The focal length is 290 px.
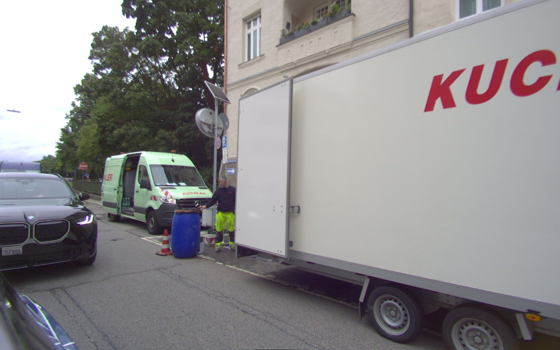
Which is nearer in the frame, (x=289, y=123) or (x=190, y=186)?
(x=289, y=123)

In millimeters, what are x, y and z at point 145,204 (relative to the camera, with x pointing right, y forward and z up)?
(-4017, 8949, -910)

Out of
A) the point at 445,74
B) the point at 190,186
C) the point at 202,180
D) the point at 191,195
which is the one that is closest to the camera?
the point at 445,74

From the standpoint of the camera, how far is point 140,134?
23.1 metres

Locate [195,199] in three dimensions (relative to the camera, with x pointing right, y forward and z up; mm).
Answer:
(-2390, 8670, -741)

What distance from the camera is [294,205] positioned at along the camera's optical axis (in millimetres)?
3666

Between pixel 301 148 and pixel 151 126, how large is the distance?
80.6ft

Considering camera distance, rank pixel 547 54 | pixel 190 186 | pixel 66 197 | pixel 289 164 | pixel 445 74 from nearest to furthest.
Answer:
pixel 547 54 → pixel 445 74 → pixel 289 164 → pixel 66 197 → pixel 190 186

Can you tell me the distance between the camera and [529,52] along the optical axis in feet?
7.12

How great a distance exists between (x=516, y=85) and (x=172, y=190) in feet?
26.5

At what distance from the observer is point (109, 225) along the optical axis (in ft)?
33.9

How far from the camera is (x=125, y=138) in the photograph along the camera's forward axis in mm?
22683

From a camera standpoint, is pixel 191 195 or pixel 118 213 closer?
pixel 191 195

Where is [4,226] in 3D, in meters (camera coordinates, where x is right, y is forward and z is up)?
(-3.83, 4.11, -0.72)

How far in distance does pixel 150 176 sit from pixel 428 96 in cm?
818

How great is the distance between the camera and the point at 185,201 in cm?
839

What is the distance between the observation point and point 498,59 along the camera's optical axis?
90.7 inches

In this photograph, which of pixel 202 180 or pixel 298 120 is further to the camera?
pixel 202 180

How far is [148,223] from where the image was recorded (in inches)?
341

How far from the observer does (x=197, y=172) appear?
10.2 meters

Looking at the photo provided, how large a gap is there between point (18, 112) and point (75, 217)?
45.7 meters

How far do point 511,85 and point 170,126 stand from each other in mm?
27486

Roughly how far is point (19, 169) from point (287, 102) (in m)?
19.0
